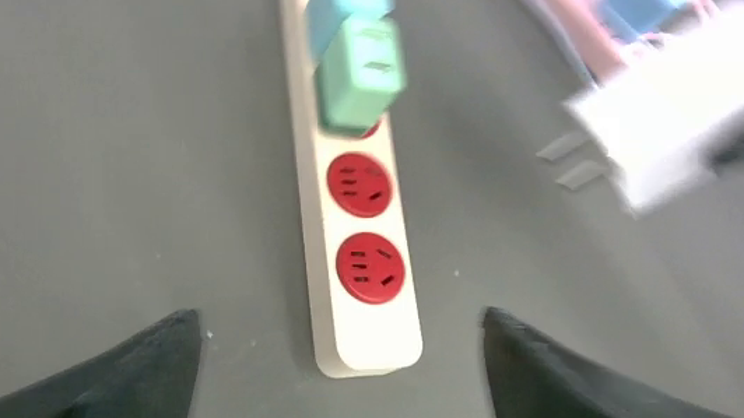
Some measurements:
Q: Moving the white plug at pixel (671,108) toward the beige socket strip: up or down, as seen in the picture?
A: down
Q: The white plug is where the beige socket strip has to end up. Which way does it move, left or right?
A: right
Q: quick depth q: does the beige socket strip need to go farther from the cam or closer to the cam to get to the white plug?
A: closer
